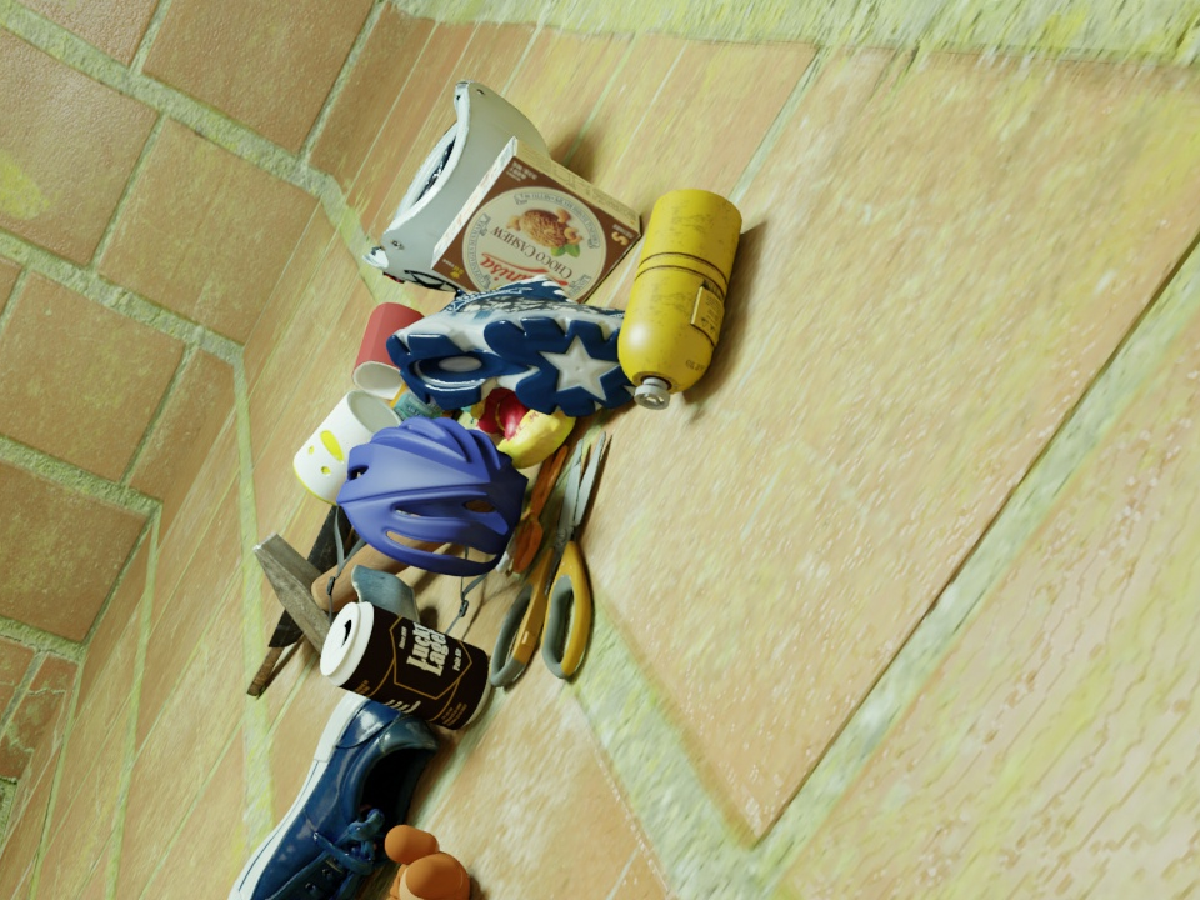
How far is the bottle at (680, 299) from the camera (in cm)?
85.4
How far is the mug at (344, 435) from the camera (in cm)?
127.0
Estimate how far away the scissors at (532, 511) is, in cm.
100.5
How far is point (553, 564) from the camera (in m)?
0.909
